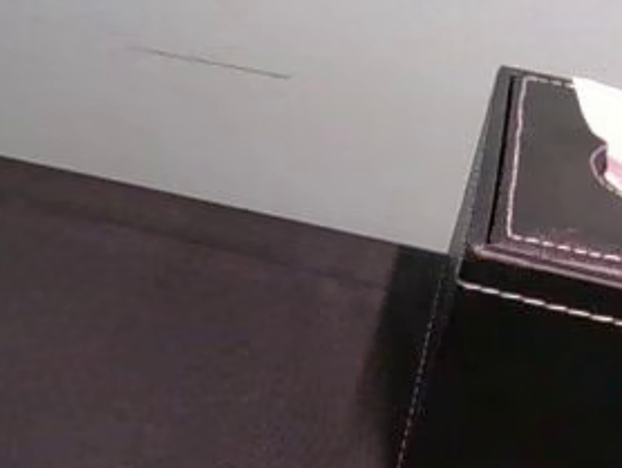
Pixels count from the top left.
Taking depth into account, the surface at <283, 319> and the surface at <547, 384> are 13.0 cm apart.
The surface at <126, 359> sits 30.5 cm from the camera.
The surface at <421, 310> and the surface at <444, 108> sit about 30.0 cm from each other.
